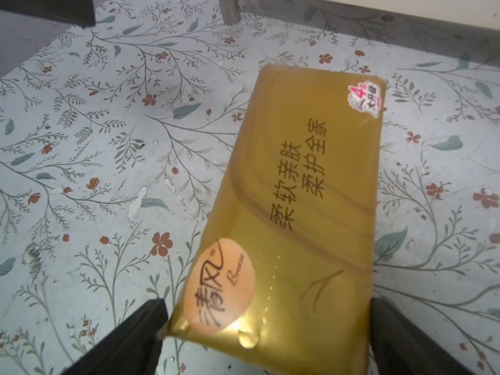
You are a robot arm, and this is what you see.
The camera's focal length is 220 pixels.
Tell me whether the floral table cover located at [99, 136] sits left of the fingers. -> yes
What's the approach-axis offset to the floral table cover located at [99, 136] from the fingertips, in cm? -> 17.1
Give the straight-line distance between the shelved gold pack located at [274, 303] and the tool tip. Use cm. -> 1.5
